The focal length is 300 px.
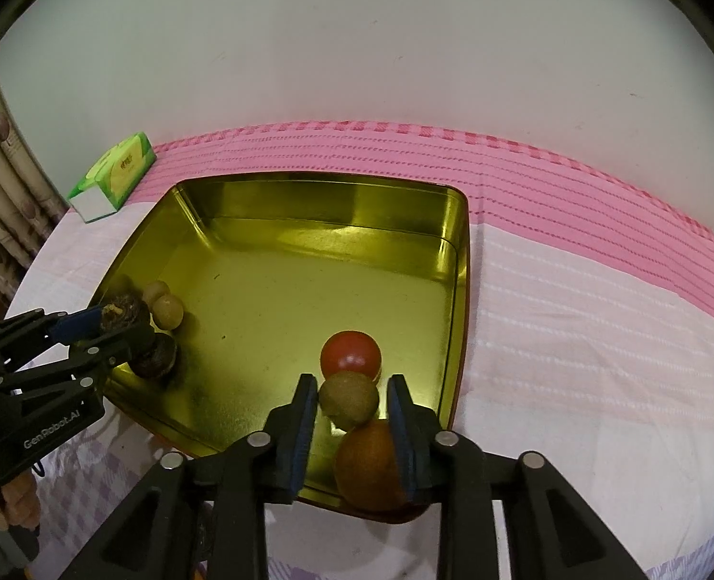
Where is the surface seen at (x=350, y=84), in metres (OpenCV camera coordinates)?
(-0.007, -0.241, 0.284)

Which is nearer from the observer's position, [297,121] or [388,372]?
[388,372]

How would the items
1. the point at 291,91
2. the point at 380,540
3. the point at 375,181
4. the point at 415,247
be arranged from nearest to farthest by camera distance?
the point at 380,540
the point at 375,181
the point at 415,247
the point at 291,91

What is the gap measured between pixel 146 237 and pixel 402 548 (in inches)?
10.86

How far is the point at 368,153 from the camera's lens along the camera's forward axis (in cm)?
28.1

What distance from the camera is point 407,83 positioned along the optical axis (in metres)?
0.267

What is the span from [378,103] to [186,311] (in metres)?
0.298

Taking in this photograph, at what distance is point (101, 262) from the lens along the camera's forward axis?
247 mm

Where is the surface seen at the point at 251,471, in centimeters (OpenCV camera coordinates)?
(-2.7, 4.7, 6.3)

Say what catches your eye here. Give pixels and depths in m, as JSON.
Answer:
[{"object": "orange fruit", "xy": [367, 466], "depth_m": 0.095}, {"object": "green tissue box", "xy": [114, 181], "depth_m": 0.288}, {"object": "red tomato", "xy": [351, 354], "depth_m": 0.137}, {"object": "gold metal tray", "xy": [315, 208], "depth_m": 0.213}, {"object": "small brown-green fruit", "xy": [348, 397], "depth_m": 0.110}]

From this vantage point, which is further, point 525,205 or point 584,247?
point 525,205

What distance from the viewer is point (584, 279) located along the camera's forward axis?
178mm

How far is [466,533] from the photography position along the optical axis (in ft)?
0.137

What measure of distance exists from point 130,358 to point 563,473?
25.5 centimetres

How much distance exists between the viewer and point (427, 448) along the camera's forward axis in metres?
0.073

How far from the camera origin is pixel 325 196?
20.1 cm

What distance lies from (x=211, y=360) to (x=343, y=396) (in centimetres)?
10.8

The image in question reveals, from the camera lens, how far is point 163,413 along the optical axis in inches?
5.98
